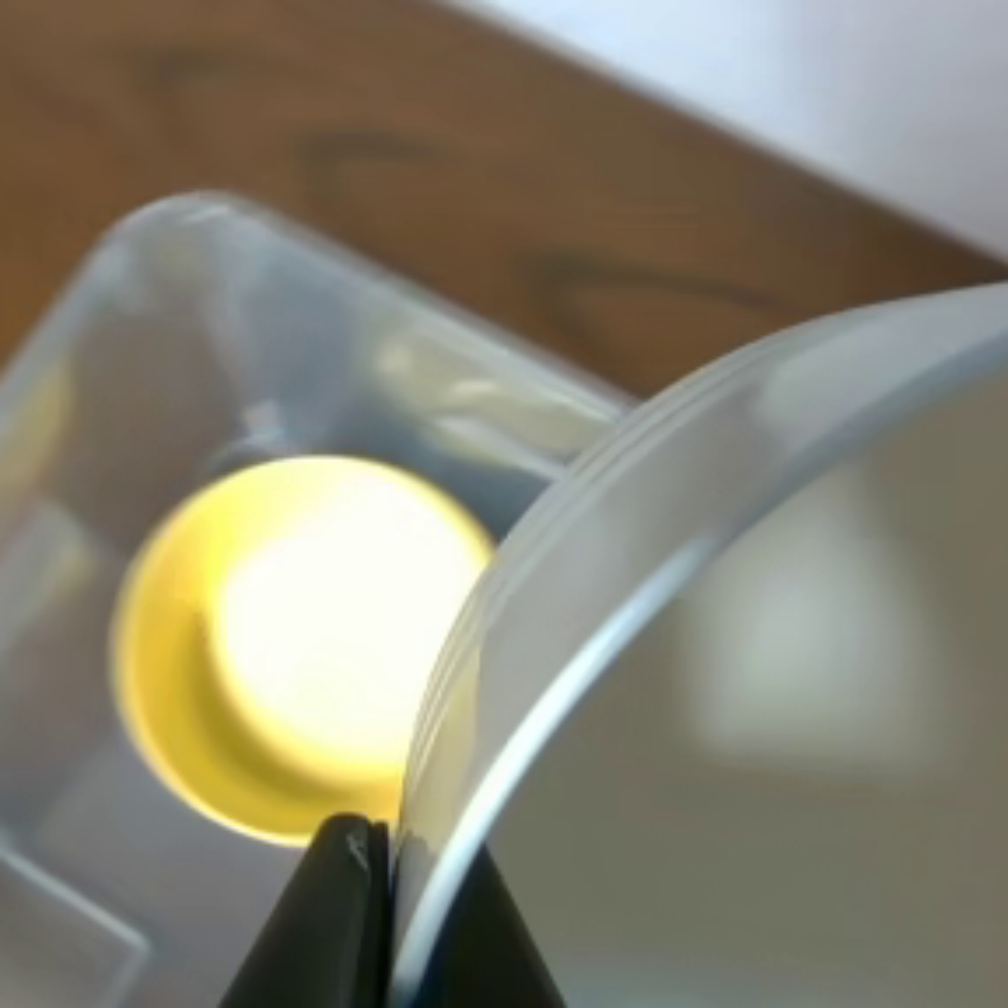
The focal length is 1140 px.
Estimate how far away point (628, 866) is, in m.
0.130
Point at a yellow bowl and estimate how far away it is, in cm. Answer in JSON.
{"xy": [299, 582], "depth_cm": 37.9}
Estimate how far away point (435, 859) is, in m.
0.073
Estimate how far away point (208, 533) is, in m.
0.367
